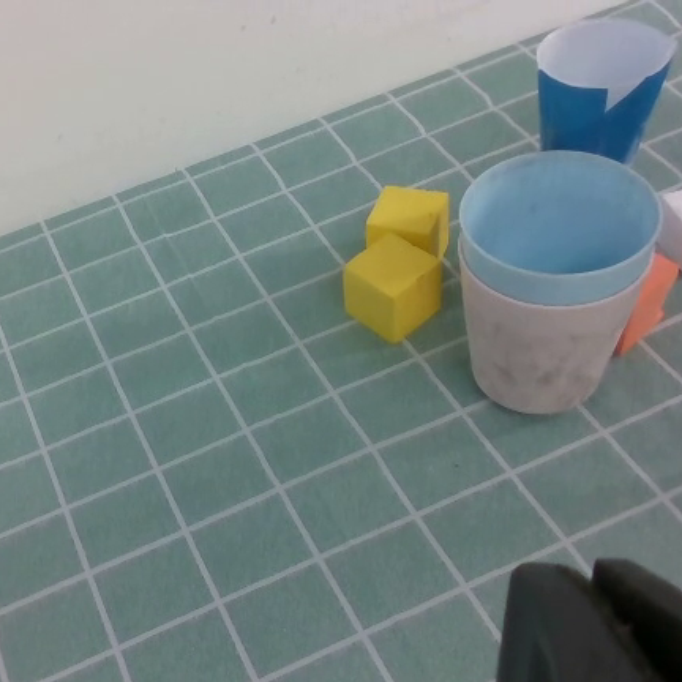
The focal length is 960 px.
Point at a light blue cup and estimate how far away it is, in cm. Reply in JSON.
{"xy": [558, 218], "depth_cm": 42.6}
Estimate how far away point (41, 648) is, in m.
0.417
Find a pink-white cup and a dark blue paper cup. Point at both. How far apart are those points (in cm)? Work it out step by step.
Pink-white cup: pixel (534, 355), depth ≈ 40.6 cm
Dark blue paper cup: pixel (603, 81), depth ≈ 42.5 cm
Offset across the image ≈ 12.6 cm
Depth offset = 42.5 - 40.6 = 1.9 cm
Total distance = √(offset across the image² + depth offset²) = √(12.6² + 1.9²) = 12.7 cm
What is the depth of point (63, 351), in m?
0.538
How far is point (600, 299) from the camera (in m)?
0.374
